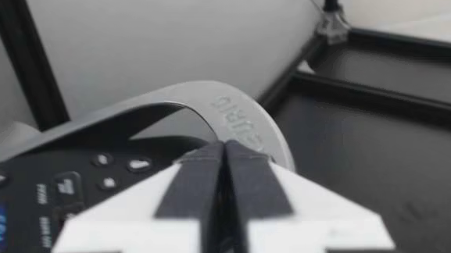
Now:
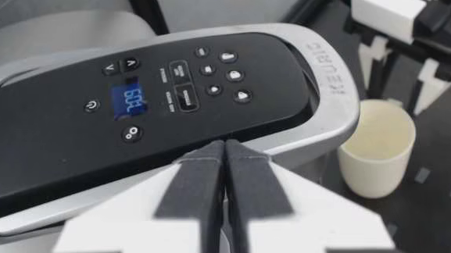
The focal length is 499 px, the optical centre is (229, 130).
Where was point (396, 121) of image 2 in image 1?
hidden
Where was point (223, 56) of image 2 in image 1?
[131, 166]
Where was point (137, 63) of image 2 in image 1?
[5, 179]
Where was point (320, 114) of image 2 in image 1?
hidden
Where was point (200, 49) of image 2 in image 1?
[101, 156]
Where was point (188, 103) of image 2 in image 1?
hidden
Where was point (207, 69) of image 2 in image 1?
[108, 182]
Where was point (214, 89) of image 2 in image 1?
hidden
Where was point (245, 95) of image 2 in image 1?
hidden
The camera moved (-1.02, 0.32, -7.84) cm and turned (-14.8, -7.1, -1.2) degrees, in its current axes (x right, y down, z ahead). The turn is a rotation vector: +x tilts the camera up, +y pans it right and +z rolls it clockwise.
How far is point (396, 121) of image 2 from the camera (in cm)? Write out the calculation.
Match in image 1: hidden, so can't triangulate
Estimated depth ~ 47.1 cm
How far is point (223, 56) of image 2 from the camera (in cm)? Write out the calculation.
Match in image 1: (131, 166)
Lens distortion: small
Without the rotation = (131, 166) rotated by (14.8, 7.1, 1.2) degrees = (194, 35)
Disparity in x = 194 - 223 = -29 px
Pixels from centre = 194 - 229 = -35 px
Depth = (focal length * move right - pixels from centre * move ahead) / disparity = (499 * (-1.02) - (-35) * (-7.84)) / (-29) = (-508.98 - 274.4) / (-29) = -783.38 / (-29) = 27.0 cm
